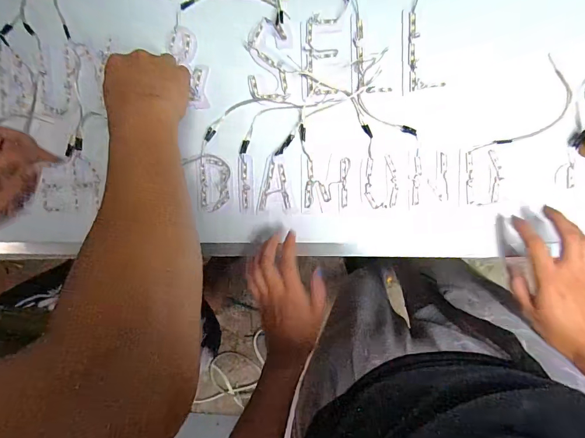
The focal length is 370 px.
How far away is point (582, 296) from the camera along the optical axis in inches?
15.15

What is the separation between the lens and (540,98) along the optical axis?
45.3 centimetres

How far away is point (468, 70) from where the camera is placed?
0.465 metres

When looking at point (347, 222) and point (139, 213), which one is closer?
point (139, 213)

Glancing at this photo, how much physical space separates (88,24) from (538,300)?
0.683 m

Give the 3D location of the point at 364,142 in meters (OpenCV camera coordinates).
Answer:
(0.094, -0.101, 0.488)

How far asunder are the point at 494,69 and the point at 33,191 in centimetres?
66.3

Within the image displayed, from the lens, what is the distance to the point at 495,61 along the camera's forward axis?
466 mm

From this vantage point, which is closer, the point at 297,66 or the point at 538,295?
the point at 538,295

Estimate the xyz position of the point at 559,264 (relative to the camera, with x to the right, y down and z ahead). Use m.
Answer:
(0.284, 0.048, 0.395)

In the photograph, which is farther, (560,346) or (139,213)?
(560,346)

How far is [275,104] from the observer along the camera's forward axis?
1.652 feet

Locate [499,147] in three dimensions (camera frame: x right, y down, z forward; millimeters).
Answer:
(256, -88, 461)

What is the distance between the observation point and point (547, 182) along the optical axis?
462mm

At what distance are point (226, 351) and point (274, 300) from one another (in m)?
1.075

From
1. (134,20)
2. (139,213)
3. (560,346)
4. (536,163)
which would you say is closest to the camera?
(139,213)

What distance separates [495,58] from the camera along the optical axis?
1.532ft

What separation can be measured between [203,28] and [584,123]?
1.621 feet

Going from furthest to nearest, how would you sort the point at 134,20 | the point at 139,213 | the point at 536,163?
the point at 134,20, the point at 536,163, the point at 139,213

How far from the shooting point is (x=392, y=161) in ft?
1.590

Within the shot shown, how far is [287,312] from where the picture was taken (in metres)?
0.445

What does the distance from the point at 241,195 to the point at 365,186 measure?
0.560 ft

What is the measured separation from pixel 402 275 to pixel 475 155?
223 mm
